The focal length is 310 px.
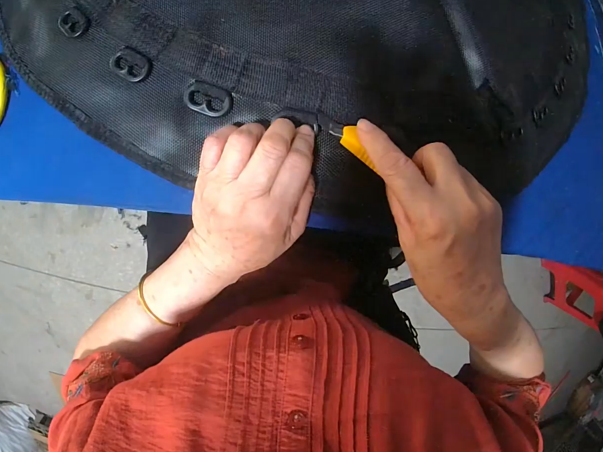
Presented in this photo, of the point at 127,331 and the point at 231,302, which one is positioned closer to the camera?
the point at 127,331

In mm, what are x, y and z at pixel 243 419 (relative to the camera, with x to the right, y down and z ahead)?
(-33, 128, 168)

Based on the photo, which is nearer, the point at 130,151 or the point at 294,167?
the point at 294,167

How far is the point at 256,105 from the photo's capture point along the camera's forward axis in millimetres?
237

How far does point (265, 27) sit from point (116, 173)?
185 mm

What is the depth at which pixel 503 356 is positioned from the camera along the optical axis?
0.755 feet

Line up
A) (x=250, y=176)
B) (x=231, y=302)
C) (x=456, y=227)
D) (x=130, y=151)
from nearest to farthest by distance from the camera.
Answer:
(x=456, y=227) → (x=250, y=176) → (x=130, y=151) → (x=231, y=302)

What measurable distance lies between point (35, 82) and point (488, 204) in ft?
1.322

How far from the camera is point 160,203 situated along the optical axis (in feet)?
0.814

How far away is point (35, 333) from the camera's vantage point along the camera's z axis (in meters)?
0.964

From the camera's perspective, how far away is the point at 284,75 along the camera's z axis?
232mm

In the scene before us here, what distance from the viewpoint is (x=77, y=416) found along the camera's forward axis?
15.3 centimetres

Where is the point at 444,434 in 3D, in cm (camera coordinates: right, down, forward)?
(11.5, 14.8, 16.8)

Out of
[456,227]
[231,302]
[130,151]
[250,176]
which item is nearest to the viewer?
[456,227]

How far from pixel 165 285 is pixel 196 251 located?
0.047 meters

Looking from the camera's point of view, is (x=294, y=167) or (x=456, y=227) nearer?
(x=456, y=227)

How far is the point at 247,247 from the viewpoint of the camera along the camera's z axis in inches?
9.02

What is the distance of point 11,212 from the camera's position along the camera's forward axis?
2.688 feet

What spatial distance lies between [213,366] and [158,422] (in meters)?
0.057

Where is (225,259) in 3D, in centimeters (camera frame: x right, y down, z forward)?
(-6.2, 2.7, 24.2)

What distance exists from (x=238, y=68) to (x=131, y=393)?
0.869 feet

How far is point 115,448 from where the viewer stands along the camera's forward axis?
0.130 m

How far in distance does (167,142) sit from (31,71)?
18.1cm
